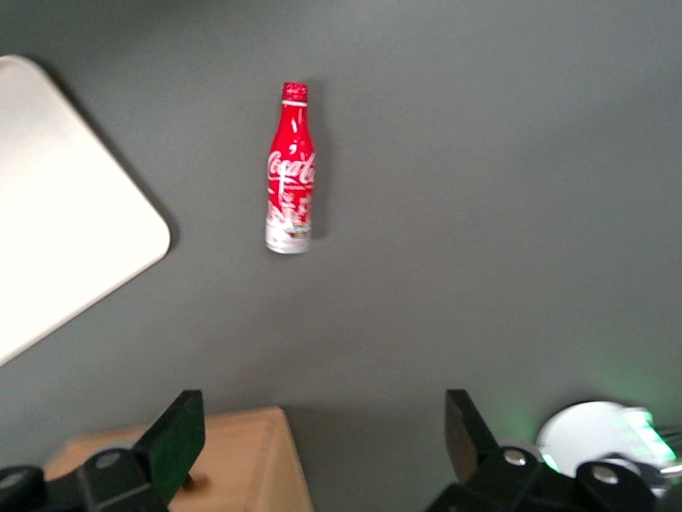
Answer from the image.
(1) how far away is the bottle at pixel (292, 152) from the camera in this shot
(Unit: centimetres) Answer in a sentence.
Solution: The range from the camera to the bottle at pixel (292, 152) is 44.6 cm.
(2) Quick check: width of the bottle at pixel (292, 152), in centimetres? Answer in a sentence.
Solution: For the bottle at pixel (292, 152), the width is 5.2 cm.
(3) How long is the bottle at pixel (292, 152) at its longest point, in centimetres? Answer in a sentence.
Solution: The estimate for the length of the bottle at pixel (292, 152) is 18.7 cm.
